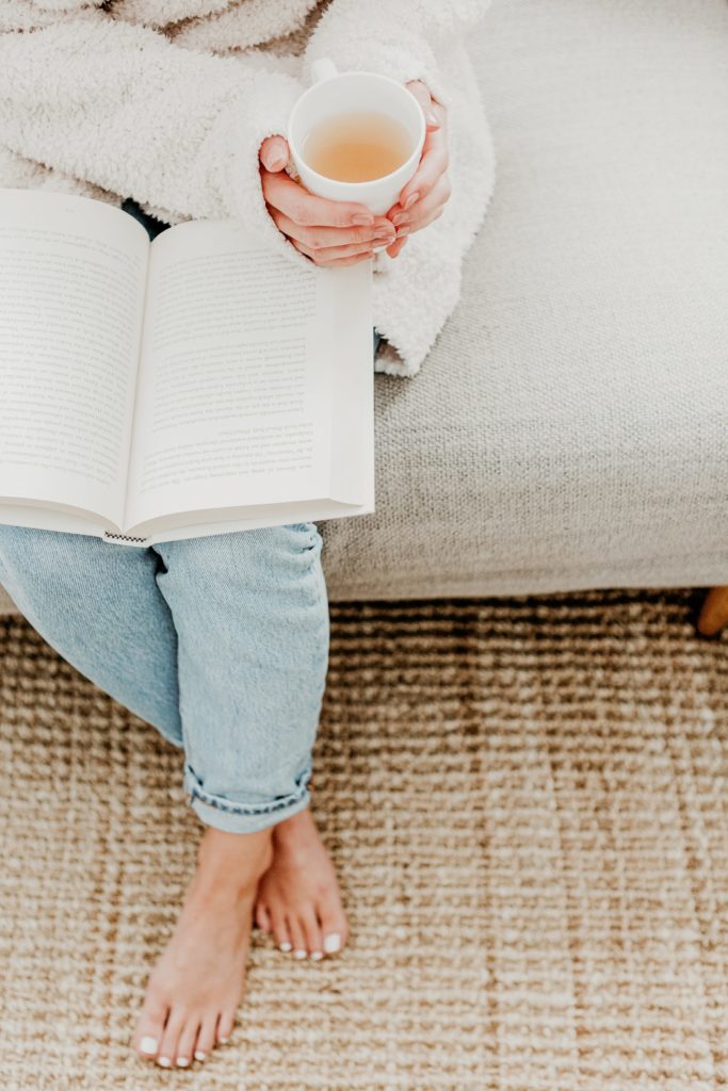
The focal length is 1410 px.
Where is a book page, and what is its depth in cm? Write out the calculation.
Position in the image: (230, 375)
Edge pixels: (220, 508), (241, 223)
Size in the image = √((241 − 220)² + (508 − 223)²) = 286 px
True size ≈ 20.0 cm
Depth = focal length × true size ÷ size in the image = 1410 × 20.0 ÷ 286 = 98.6 cm
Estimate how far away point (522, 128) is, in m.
1.179
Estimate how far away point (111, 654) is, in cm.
105.8
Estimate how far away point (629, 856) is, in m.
1.255
